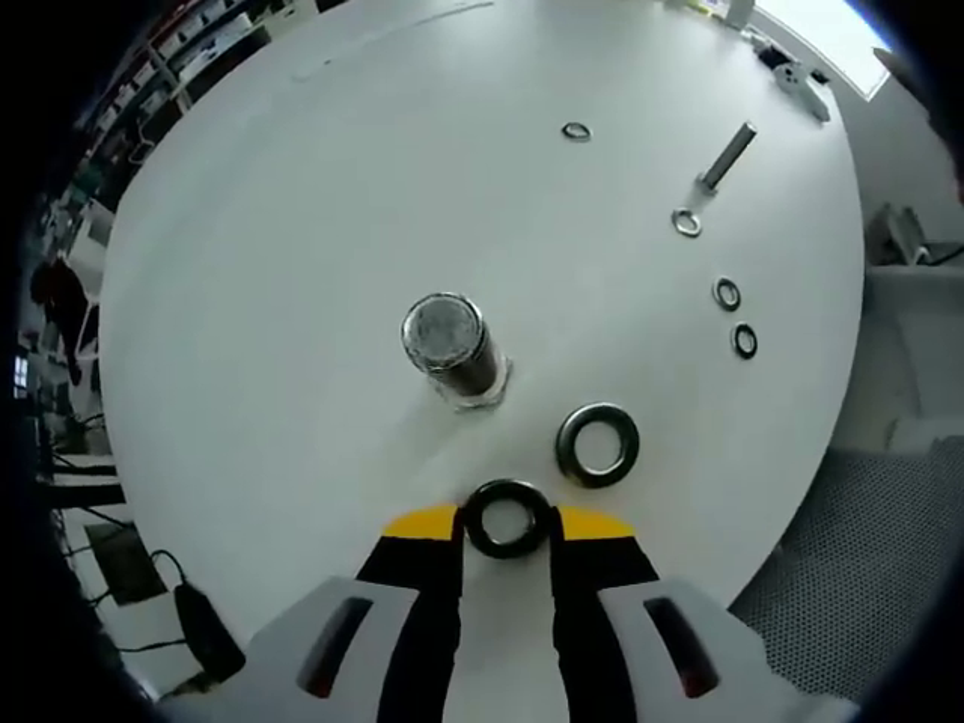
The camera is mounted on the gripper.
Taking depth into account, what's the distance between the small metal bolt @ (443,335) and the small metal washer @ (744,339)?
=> 158 mm
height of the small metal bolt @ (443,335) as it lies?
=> 67 mm
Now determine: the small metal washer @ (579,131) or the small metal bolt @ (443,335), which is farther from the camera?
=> The small metal washer
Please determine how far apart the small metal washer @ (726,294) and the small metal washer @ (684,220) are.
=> 48 mm
